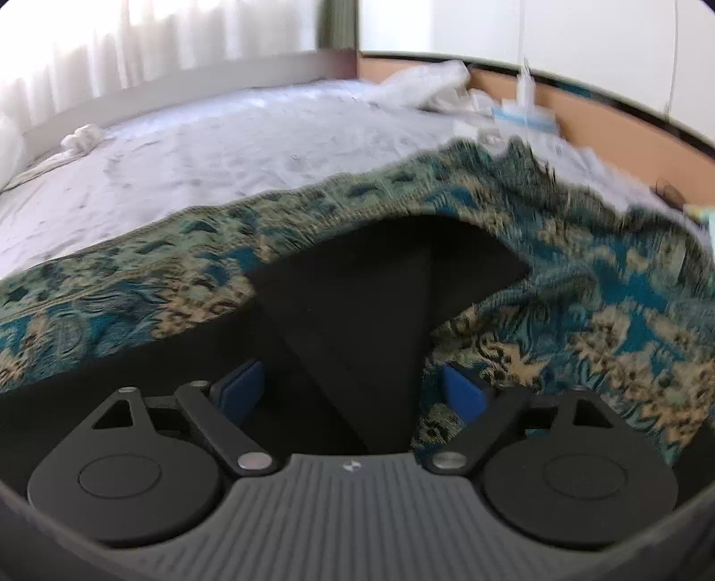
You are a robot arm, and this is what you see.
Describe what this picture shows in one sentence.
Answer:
A two-fingered gripper is held over a bed where black cloth lies on a blue and tan patterned fabric, with pale bedding behind it.
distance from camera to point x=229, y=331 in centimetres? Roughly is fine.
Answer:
18 cm
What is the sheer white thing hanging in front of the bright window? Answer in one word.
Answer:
Curtain
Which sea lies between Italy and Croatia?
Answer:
The Adriatic Sea lies between Italy and Croatia.
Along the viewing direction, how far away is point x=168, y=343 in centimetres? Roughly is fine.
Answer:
18 cm
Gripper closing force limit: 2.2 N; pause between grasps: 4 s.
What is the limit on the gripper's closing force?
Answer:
2.2 N
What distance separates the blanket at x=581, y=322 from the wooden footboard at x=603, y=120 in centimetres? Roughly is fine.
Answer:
62 cm
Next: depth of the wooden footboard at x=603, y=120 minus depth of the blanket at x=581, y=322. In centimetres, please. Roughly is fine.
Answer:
32 cm
